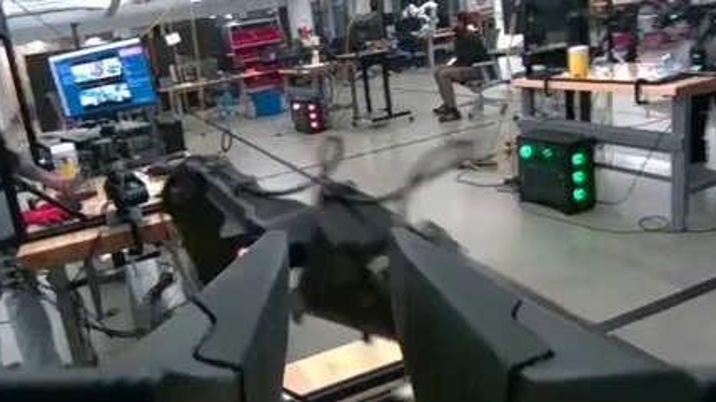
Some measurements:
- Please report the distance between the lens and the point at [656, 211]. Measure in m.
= 3.56
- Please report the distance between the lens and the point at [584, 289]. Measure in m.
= 2.80
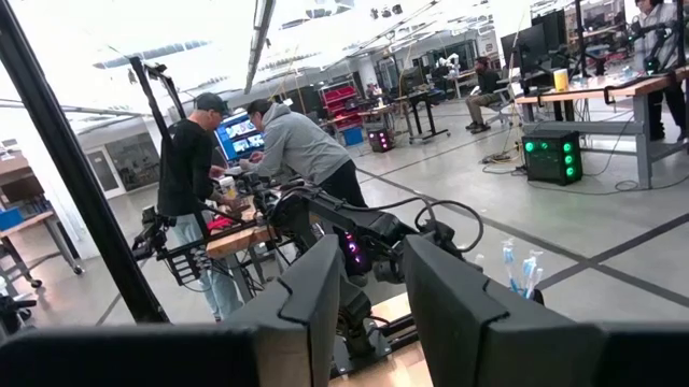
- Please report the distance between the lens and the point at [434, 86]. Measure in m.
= 5.80
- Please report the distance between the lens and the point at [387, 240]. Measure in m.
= 0.59
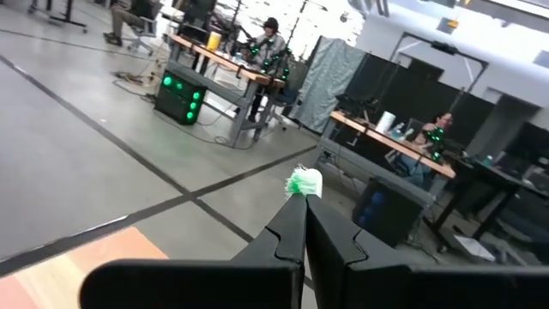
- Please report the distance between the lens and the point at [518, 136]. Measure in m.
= 2.58
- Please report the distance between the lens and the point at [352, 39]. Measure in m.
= 4.73
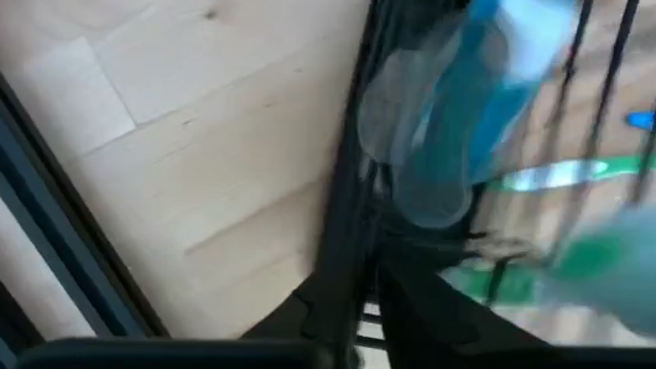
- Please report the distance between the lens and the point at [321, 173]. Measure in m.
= 0.21
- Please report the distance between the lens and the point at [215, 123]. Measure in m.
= 0.20
